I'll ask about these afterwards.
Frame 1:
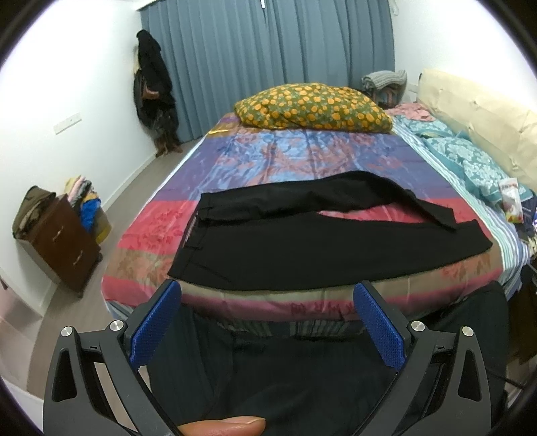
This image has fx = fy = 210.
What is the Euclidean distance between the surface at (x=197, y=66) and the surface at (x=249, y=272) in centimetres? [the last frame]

269.3

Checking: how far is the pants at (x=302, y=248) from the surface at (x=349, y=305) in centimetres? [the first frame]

16.2

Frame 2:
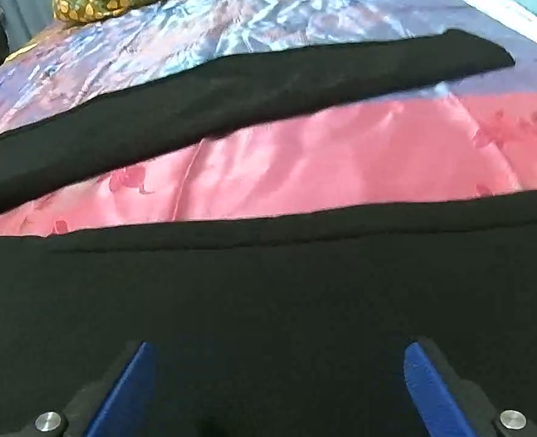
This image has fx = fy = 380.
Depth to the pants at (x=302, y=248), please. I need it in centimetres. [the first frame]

45.0

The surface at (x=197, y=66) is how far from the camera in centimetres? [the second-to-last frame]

195.3

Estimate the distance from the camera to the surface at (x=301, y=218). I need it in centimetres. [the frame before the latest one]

51.1

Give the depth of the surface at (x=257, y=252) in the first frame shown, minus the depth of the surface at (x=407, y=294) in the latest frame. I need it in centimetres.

29.8

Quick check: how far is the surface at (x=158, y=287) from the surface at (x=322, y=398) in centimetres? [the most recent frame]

9.8

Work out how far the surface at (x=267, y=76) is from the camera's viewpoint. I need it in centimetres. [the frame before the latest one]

202.8

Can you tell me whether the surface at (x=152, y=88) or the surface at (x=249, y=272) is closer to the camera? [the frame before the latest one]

surface at (x=249, y=272)

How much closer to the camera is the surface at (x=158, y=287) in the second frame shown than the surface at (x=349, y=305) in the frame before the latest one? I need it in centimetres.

18.1

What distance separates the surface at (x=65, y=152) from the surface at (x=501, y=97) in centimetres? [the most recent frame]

39.1

